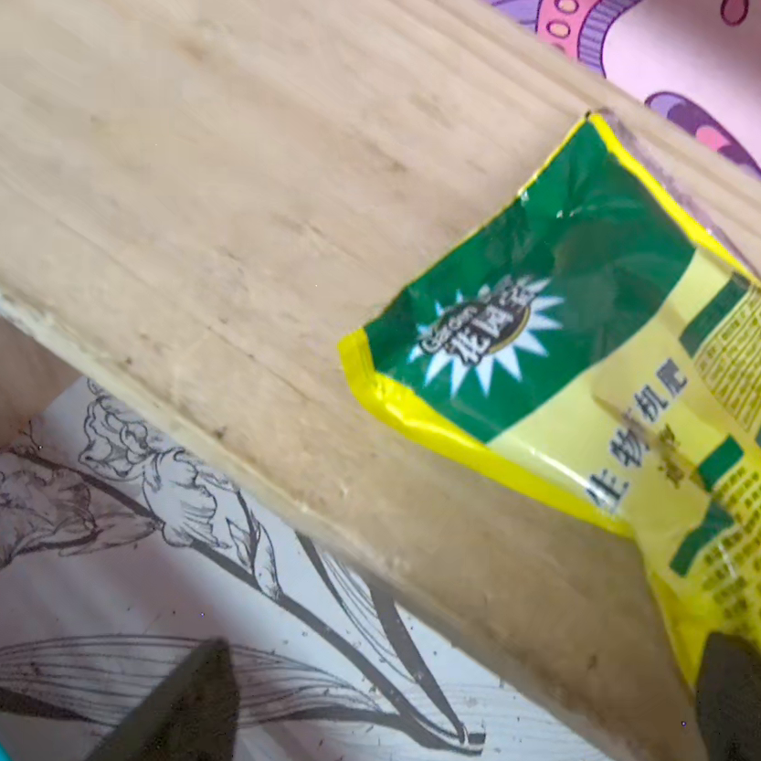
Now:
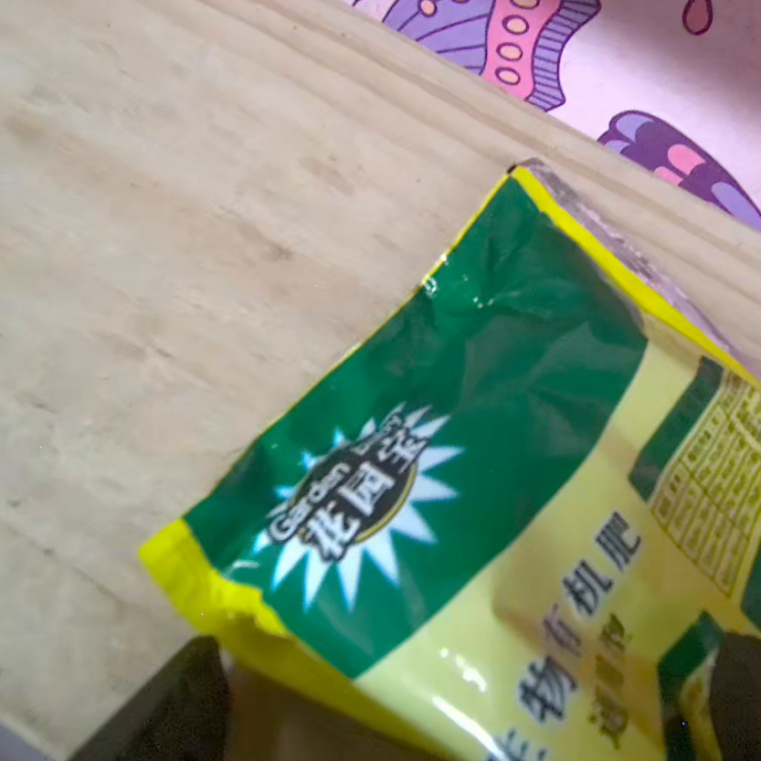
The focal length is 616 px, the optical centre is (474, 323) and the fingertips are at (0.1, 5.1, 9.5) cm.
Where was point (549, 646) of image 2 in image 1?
[629, 425]
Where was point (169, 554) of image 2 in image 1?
[355, 351]
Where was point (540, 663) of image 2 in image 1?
[624, 431]
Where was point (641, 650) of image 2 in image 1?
[687, 453]
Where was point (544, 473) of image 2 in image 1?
[621, 324]
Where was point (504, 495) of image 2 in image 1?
[594, 332]
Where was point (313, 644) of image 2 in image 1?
[455, 420]
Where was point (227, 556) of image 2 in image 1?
[389, 363]
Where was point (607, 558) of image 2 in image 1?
[663, 387]
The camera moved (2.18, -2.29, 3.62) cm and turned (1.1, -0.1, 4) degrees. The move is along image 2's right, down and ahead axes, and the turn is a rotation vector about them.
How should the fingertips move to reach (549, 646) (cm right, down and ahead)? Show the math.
Same point in image 1: (629, 425)
Lens distortion: small
Without the rotation = (629, 425) rotated by (-1.1, 0.1, -4) degrees = (638, 426)
Parallax in y = 426 - 646 = -220 px
Pixels from centre = 426 - 323 = 103 px
Depth = (focal length · move down - pixels from centre · move ahead) / parallax = (616 · (-2.29) - 103 · 3.62) / (-220) = (-1410.64 - 372.86) / (-220) = -1783.5 / (-220) = 8.1 cm
Right of the camera ≈ 1.0 cm
Down from the camera ≈ 4.0 cm
From the fingertips = (right, down, depth) - fingertips = (1.0, 4.0, 8.1) - (0.1, 5.1, 9.5) = (0.9, -1.1, -1.4) cm
Between the fingers? maybe
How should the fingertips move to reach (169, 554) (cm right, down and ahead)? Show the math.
Same point in image 1: (355, 351)
Lens distortion: small
Without the rotation = (355, 351) rotated by (-1.1, 0.1, -4) degrees = (359, 371)
Parallax in x = 359 - 169 = 190 px
Pixels from centre = 359 - 474 = -115 px
Depth = (focal length · move right - pixels from centre · move ahead) / parallax = (616 · 2.18 - (-115) · 3.62) / 190 = (1342.88 - (-416.3)) / 190 = 1759.18 / 190 = 9.3 cm
Right of the camera ≈ -4.6 cm
Down from the camera ≈ 3.2 cm
From the fingertips = (right, down, depth) - fingertips = (-4.6, 3.2, 9.3) - (0.1, 5.1, 9.5) = (-4.7, -1.9, -0.2) cm
Between the fingers? maybe
